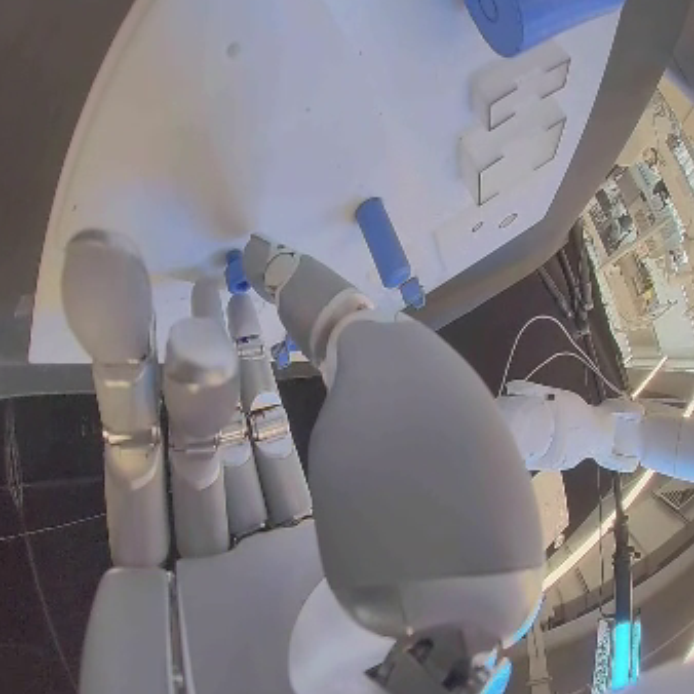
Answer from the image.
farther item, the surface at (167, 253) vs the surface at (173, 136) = surface at (167, 253)
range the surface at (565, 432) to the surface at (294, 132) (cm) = 46
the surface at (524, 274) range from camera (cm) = 65
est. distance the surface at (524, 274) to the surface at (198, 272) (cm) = 77
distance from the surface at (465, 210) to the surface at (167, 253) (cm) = 21
